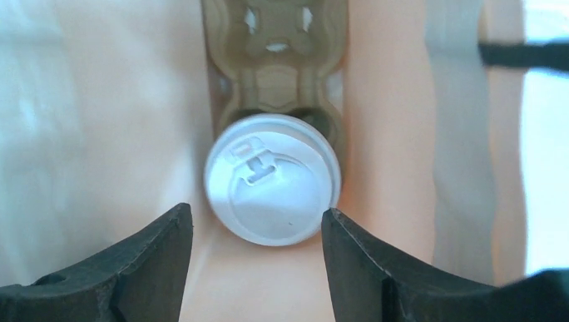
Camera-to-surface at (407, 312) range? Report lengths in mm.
64 mm
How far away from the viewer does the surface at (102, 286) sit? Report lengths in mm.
65 mm
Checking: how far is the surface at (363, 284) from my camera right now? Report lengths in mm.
90 mm
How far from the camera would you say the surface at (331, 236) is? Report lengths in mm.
129 mm
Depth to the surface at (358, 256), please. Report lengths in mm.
95 mm
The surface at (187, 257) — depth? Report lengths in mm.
135 mm
